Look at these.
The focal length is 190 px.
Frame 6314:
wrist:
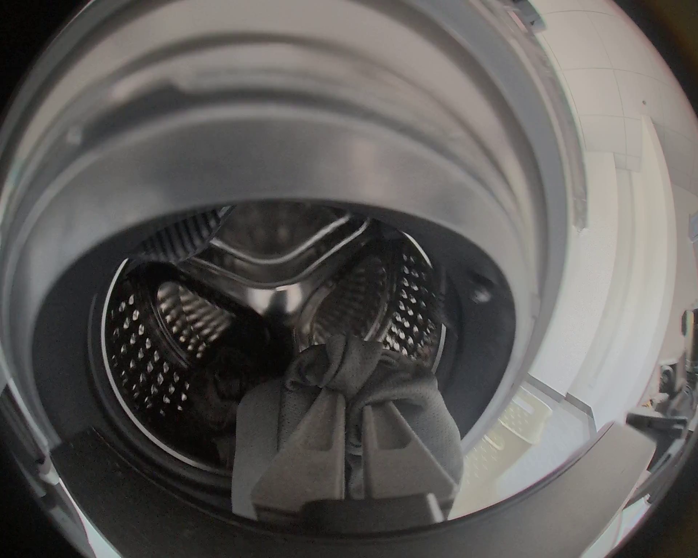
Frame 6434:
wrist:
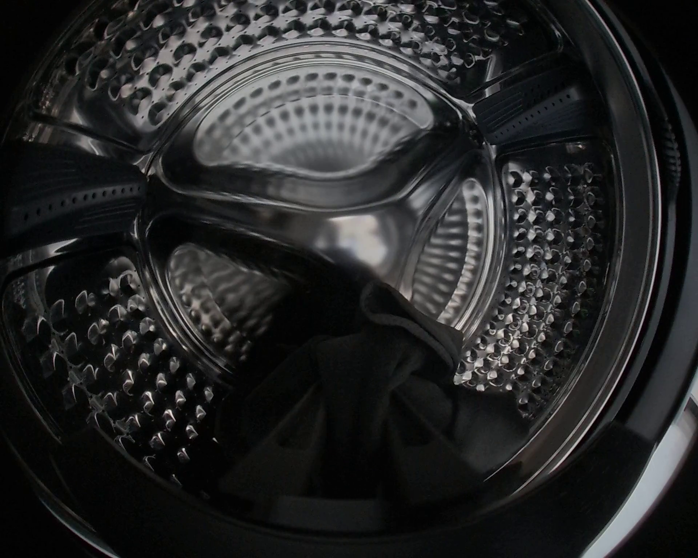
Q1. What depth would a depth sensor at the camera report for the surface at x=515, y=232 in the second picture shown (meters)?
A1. 0.23

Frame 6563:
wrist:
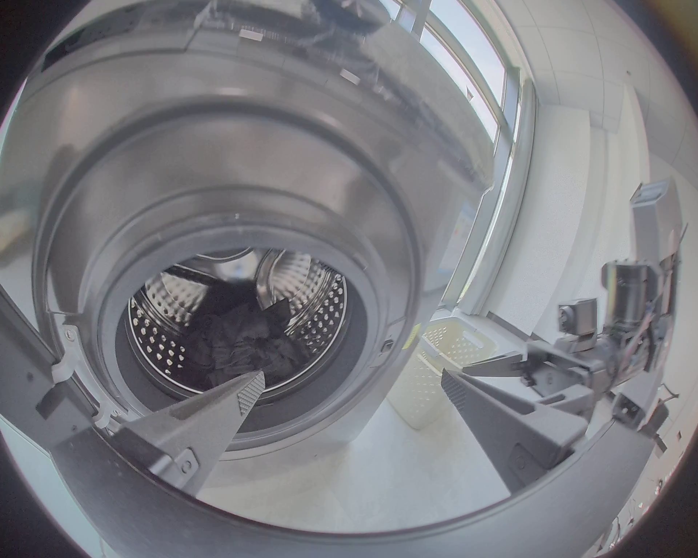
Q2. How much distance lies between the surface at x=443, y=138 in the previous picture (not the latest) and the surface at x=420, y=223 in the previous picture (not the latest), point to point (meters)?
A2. 0.13

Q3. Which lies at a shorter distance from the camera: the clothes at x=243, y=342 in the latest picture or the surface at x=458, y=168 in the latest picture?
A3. surface at x=458, y=168 in the latest picture

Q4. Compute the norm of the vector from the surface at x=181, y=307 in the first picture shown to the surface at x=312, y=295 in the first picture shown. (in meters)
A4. 0.24

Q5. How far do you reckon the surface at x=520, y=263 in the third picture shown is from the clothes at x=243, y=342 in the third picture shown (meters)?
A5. 2.42

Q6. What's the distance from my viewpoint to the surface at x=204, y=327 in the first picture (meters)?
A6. 0.28

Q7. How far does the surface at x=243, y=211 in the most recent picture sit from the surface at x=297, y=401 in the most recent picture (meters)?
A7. 0.30

